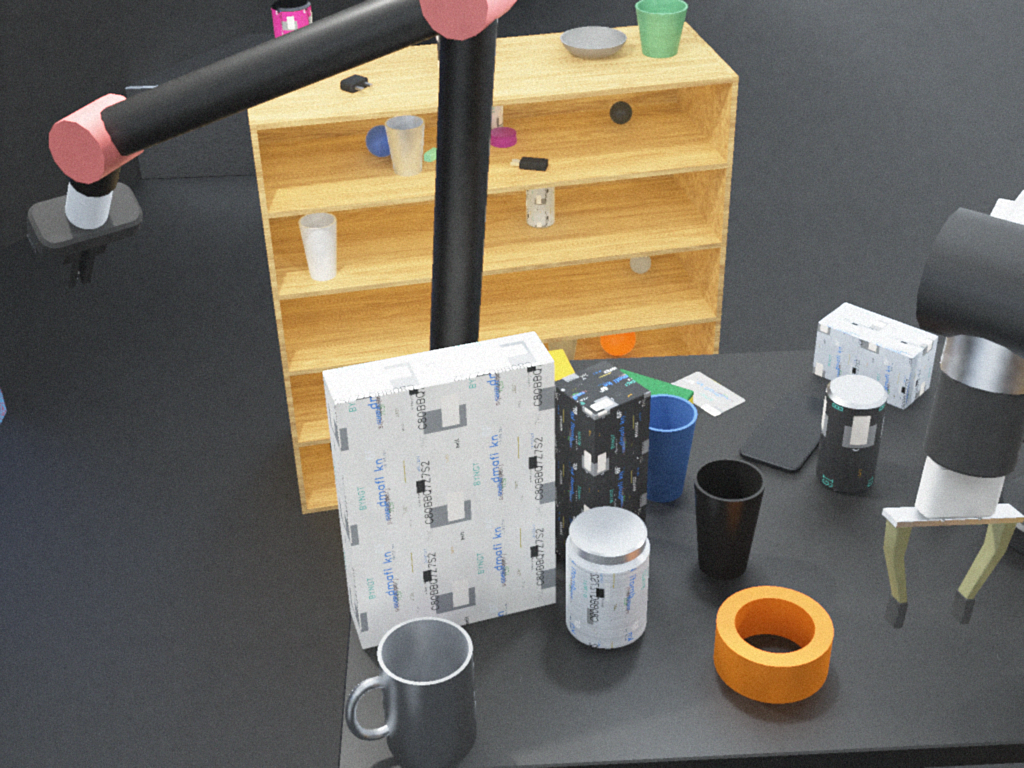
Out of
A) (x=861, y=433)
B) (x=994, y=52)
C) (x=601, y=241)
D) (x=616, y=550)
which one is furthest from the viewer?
(x=994, y=52)

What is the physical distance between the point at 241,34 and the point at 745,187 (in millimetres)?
1578

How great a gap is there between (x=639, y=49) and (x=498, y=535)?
136.4cm

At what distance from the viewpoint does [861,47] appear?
4707 millimetres

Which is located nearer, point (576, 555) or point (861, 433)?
point (576, 555)

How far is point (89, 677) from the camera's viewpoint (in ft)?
7.476

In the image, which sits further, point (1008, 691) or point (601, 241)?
point (601, 241)

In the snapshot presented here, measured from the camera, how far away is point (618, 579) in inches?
50.68

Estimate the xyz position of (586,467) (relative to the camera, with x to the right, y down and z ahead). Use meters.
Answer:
(0.074, 0.083, 1.351)

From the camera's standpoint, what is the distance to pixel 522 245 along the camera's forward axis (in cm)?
250.0

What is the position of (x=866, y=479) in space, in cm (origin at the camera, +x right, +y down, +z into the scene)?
(39.8, 10.7, 153.0)

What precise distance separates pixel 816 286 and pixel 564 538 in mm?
2047

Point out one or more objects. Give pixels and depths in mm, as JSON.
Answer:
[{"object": "cup", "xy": [669, 446], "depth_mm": 1481}, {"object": "card", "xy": [709, 394], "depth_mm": 1711}]

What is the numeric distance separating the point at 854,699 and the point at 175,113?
0.841 m

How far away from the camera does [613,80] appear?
7.605 ft

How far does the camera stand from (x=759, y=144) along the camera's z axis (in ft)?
13.257

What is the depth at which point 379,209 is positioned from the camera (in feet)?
8.654

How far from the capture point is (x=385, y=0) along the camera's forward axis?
119.2 cm
